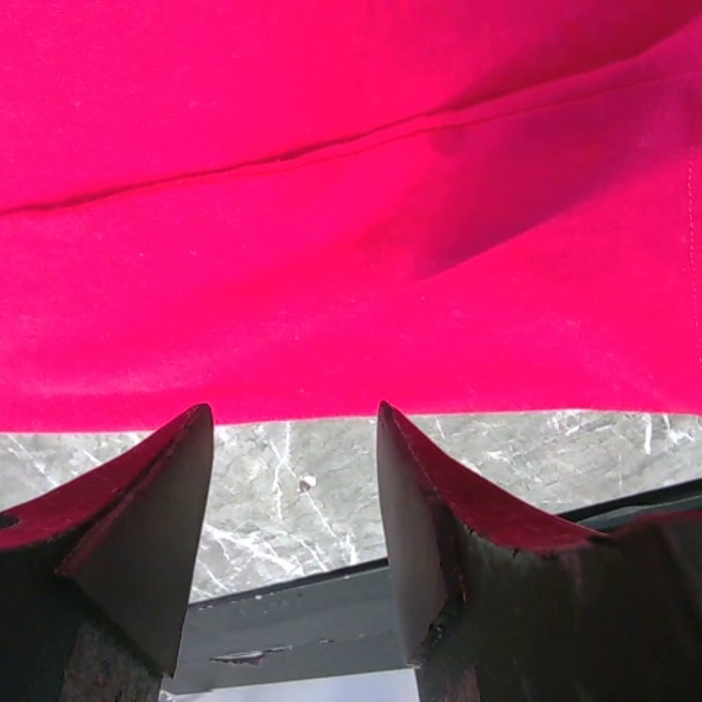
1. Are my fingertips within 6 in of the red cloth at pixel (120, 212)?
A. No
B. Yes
B.
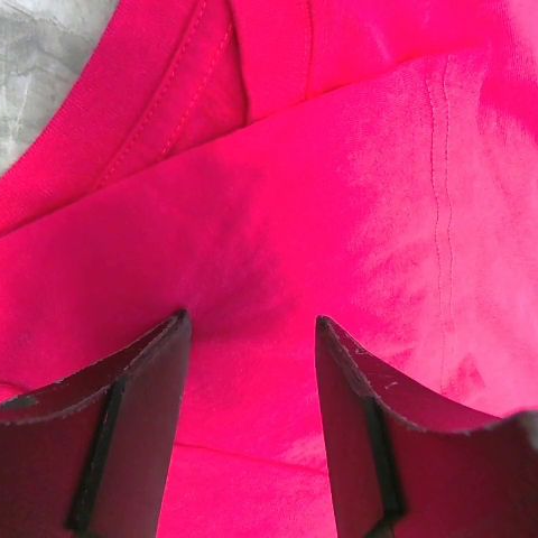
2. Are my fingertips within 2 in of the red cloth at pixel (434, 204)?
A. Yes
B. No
B.
